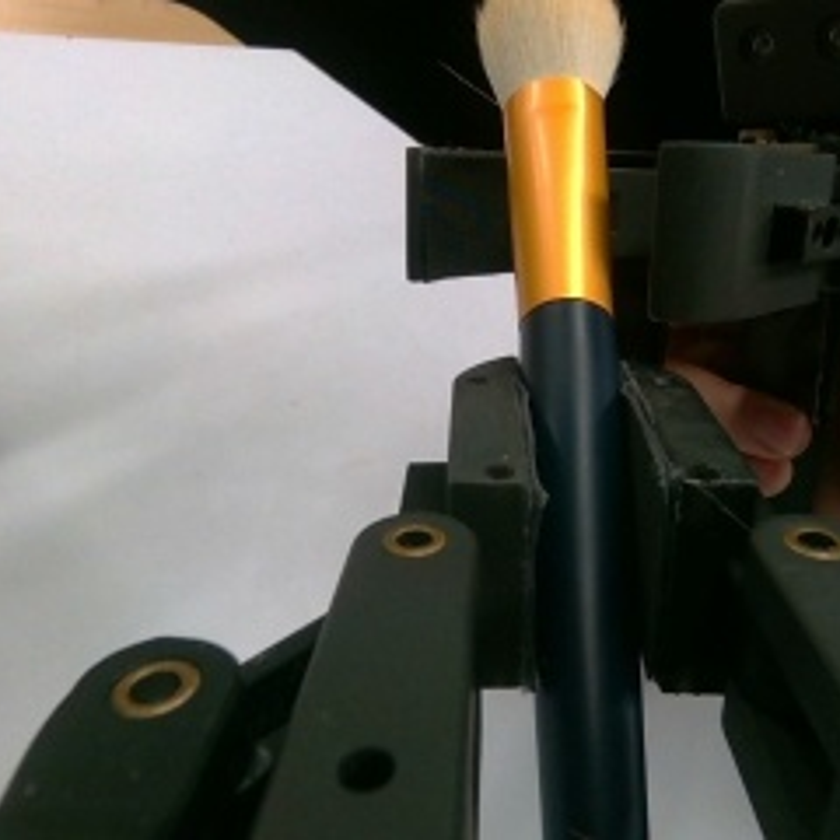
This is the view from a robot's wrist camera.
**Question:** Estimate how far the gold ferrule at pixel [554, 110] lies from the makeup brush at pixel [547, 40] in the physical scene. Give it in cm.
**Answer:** It's about 1.2 cm.

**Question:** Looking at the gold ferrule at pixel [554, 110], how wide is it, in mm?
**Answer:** That'd be about 13 mm.

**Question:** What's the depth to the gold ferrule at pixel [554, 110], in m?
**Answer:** Estimated at 0.109 m.

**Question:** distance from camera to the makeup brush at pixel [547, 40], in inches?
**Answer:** Its depth is about 4.4 in.

